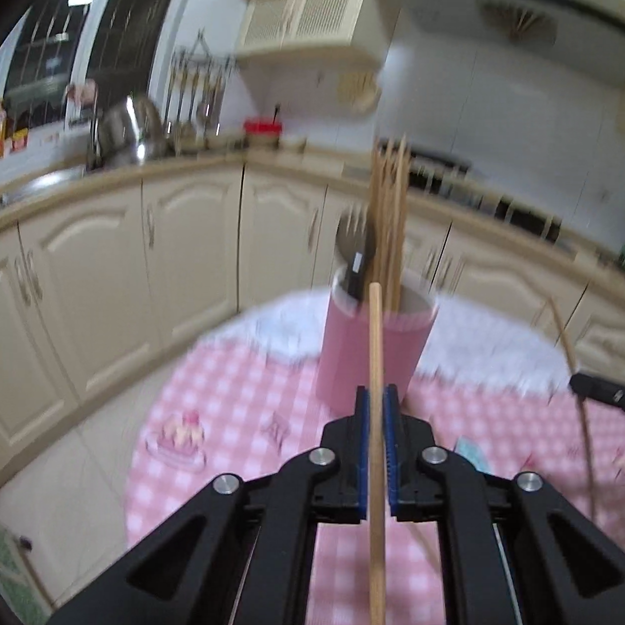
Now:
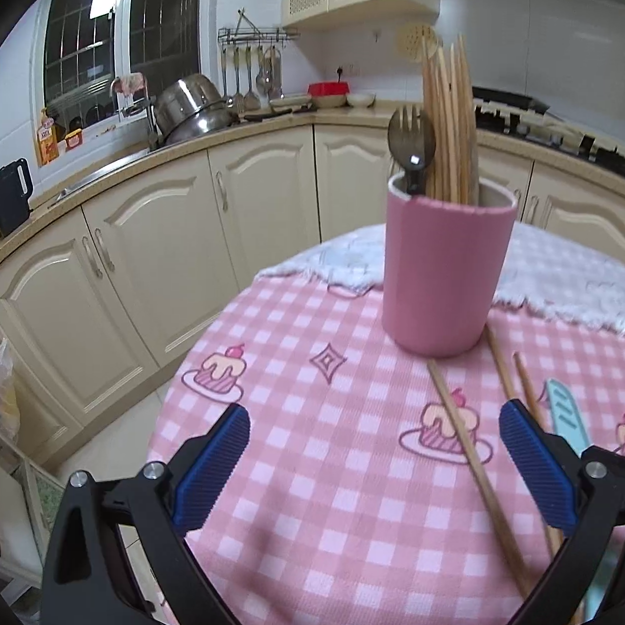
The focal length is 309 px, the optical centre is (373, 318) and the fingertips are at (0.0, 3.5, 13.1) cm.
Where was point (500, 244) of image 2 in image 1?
[419, 343]
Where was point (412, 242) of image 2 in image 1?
[350, 344]
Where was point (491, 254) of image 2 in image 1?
[414, 348]
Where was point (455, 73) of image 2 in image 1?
[400, 180]
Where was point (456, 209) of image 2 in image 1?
[390, 323]
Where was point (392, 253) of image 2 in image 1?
[331, 347]
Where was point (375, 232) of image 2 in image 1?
[303, 302]
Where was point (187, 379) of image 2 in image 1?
[151, 443]
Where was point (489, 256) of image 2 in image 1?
[410, 353]
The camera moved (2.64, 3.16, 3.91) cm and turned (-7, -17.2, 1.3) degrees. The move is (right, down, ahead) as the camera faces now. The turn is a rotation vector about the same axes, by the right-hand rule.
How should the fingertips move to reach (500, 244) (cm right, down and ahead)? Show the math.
In image 1: (419, 343)
Lens distortion: too large to triangulate
Depth ≈ 16.0 cm
Right of the camera ≈ 7.1 cm
Down from the camera ≈ -4.2 cm
From the fingertips = (right, down, depth) - fingertips = (7.1, -4.2, 16.0) - (0.0, 3.5, 13.1) = (7.1, -7.7, 2.9) cm
Is that point where the fingertips would close? no
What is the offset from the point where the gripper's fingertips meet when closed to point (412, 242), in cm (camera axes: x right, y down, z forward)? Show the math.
In image 1: (350, 344)
Lens distortion: small
Without the rotation = (350, 344) rotated by (7, 17.2, -1.3) degrees = (444, 306)
Shift in y = 306 - 242 = 64 px
Pixels from centre = 306 - 318 = -12 px
Depth = (focal length * move down - pixels from centre * move ahead) / shift = (309 * 3.16 - (-12) * 3.91) / 64 = (976.44 - (-46.92)) / 64 = 1023.36 / 64 = 16.0 cm
Right of the camera = (x - centre x) * depth / focal length = (412 - 373) * 16.0 / 309 = 2.0 cm
Down from the camera = (y - centre y) * depth / focal length = (242 - 318) * 16.0 / 309 = -3.9 cm
From the fingertips = (right, down, depth) - fingertips = (2.0, -3.9, 16.0) - (0.0, 3.5, 13.1) = (2.0, -7.4, 2.9) cm
Is that point where the fingertips would close? no
